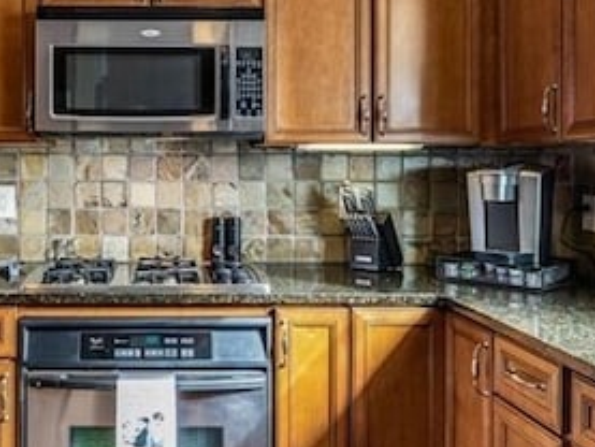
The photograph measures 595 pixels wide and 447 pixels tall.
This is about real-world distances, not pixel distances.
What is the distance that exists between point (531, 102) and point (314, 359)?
1.03 meters

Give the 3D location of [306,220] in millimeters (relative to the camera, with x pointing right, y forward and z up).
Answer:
(22, 3006, 15)

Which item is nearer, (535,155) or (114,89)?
(114,89)

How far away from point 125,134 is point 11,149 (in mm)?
559

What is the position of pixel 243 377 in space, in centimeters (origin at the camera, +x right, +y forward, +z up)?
(-16, 233, -44)

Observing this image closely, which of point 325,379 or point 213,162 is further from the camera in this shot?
point 213,162

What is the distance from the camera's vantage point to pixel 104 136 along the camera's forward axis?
269cm

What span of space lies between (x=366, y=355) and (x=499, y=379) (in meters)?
0.42

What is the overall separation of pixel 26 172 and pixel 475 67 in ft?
5.31

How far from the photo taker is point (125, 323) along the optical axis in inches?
89.3

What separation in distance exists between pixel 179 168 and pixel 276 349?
874 mm

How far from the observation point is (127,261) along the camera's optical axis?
9.42 feet

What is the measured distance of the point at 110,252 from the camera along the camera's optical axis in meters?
2.86

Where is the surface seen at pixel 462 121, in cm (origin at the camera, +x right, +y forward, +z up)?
(54, 276, 35)

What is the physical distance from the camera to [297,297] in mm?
2353

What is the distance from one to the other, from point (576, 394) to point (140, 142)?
1712 mm

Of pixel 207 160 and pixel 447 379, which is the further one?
pixel 207 160

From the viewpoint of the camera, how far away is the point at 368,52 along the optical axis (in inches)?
106

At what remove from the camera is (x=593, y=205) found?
2.85 m

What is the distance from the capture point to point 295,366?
7.80ft

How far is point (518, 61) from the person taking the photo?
262 centimetres
